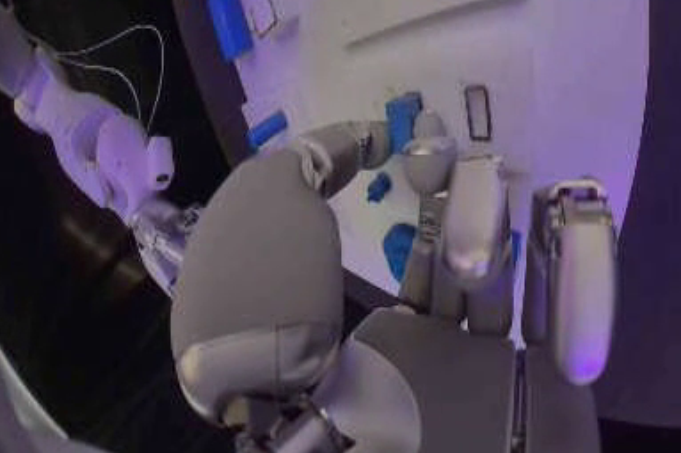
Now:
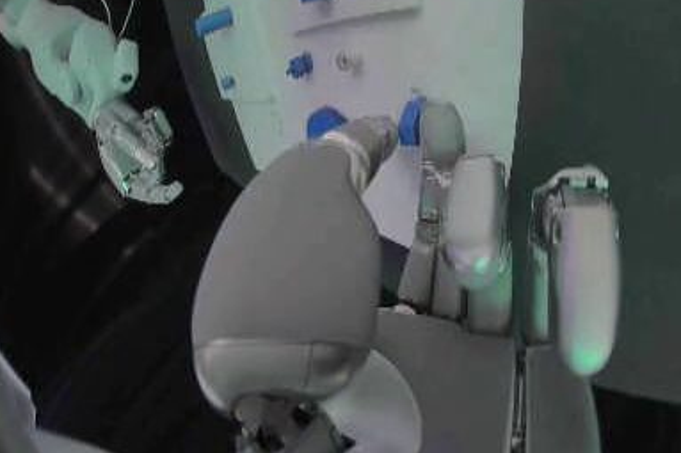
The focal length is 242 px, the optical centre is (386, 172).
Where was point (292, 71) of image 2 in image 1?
[371, 198]
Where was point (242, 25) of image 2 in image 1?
[300, 133]
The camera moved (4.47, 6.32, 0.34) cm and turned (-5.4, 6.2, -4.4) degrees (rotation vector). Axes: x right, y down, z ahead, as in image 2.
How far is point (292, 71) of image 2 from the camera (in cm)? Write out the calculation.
In image 1: (371, 198)
Lens distortion: too large to triangulate
Depth by eye ≈ 17.7 cm
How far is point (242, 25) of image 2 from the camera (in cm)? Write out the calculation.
In image 1: (300, 133)
Lens distortion: too large to triangulate
Depth by eye ≈ 20.5 cm
